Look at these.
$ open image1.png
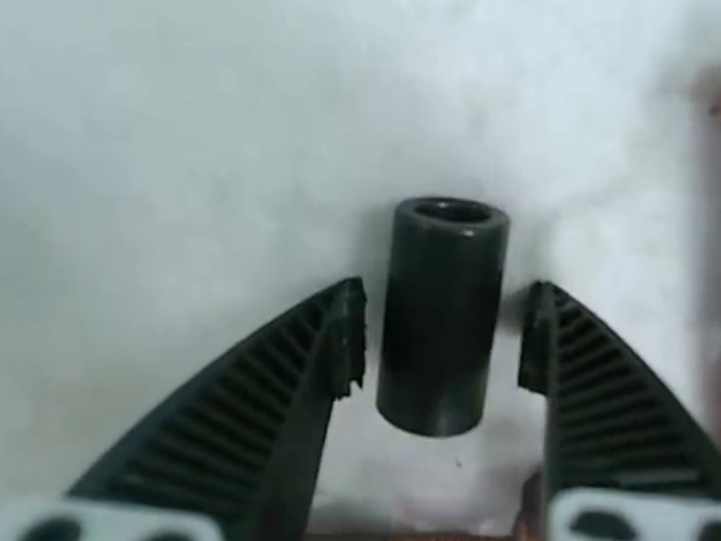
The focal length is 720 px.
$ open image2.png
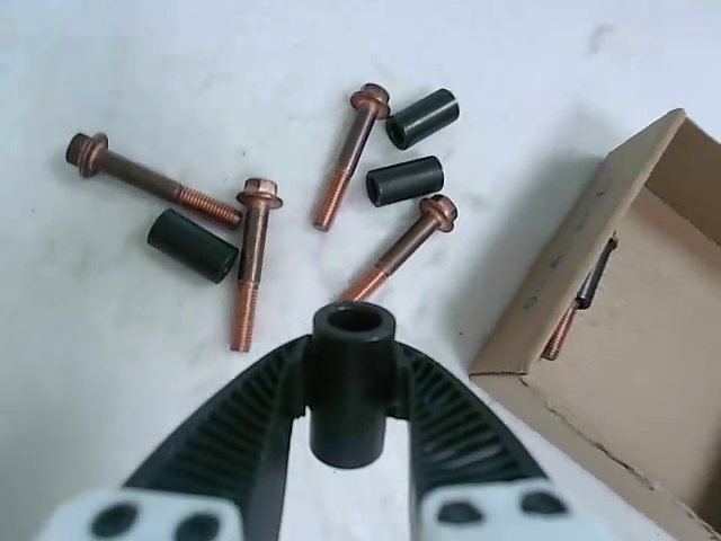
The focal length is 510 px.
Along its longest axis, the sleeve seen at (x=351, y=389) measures 42 mm.
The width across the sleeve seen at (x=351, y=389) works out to 22 mm.
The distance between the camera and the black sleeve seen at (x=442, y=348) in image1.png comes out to 124 mm.
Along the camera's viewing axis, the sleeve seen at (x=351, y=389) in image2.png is 120 mm out.
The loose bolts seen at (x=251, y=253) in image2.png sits 222 mm from the camera.
